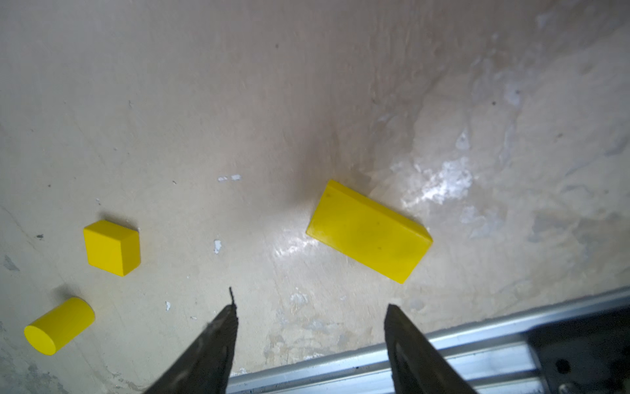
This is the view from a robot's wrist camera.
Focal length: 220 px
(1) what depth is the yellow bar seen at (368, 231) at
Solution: Around 117 mm
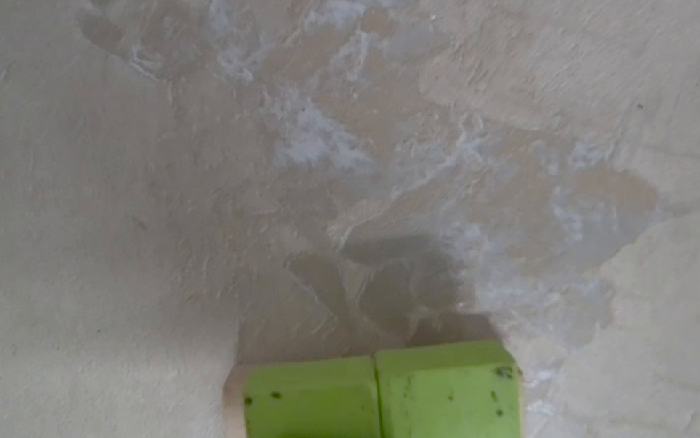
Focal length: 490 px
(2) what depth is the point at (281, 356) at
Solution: Around 134 mm
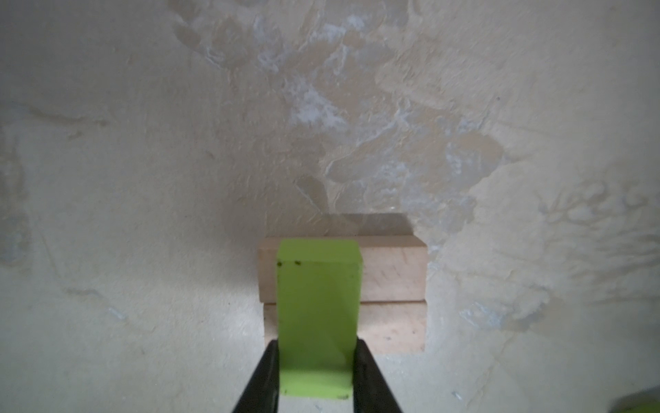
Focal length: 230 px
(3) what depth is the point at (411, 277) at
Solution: Around 103 mm
